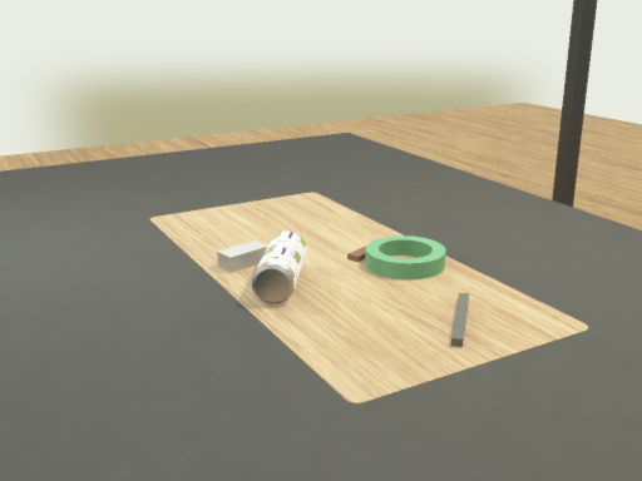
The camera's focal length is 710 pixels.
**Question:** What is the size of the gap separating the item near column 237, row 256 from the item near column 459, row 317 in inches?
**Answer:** 11.2

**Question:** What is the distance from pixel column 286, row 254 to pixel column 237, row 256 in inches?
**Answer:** 4.1

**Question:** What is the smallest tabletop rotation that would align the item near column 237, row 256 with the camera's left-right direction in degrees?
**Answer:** 42

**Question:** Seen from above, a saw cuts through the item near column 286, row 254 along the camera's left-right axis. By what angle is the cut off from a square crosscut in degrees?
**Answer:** 6

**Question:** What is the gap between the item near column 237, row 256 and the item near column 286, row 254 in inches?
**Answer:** 0.6

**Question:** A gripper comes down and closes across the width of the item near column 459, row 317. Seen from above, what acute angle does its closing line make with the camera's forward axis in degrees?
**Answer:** 76

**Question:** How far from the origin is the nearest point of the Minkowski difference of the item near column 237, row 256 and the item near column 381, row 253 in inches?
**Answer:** 5.5

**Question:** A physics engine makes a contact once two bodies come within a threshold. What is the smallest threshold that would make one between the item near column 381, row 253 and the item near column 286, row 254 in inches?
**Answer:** 3.3

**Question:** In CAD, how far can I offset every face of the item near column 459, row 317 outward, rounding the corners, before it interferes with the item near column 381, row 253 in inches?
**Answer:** 3.0

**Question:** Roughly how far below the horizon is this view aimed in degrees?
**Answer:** 20

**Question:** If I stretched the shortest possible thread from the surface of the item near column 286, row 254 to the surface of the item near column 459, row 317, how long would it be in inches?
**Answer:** 7.8

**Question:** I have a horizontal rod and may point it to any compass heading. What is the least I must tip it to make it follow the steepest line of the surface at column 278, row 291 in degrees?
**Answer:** 90

